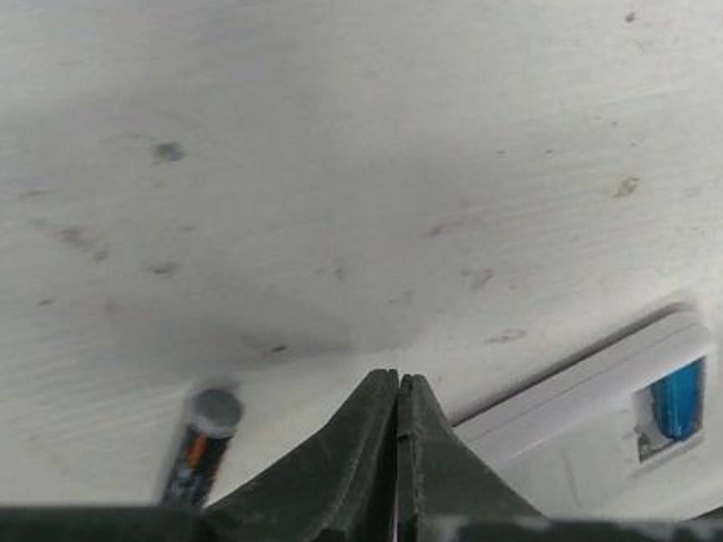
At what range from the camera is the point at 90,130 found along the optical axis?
0.108 meters

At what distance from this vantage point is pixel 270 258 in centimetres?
13.3

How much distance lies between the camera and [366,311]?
0.150 m

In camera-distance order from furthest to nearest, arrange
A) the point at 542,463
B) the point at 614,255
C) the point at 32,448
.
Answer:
the point at 542,463, the point at 614,255, the point at 32,448

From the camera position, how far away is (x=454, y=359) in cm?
17.0

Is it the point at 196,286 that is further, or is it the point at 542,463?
the point at 542,463

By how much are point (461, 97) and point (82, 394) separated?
0.292 feet

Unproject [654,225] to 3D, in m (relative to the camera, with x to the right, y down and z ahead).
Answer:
(0.068, -0.011, 0.162)

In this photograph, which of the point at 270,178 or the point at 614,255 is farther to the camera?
the point at 614,255

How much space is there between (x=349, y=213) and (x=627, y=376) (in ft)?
0.316

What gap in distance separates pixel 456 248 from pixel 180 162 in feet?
0.191

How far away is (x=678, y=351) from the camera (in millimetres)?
185

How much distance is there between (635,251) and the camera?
166 mm

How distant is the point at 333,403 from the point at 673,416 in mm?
108

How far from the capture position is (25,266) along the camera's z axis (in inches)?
4.68

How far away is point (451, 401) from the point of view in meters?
0.181

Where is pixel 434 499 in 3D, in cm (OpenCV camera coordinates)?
(0.8, 2.6, 8.0)

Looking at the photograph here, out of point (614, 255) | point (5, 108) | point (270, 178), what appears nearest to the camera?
point (5, 108)

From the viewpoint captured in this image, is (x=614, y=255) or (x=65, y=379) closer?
(x=65, y=379)

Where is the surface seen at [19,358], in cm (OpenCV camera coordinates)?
(-5.9, 1.5, 13.0)

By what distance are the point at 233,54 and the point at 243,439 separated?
9.0cm

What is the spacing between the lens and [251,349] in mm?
147

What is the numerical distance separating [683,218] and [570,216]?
34 mm
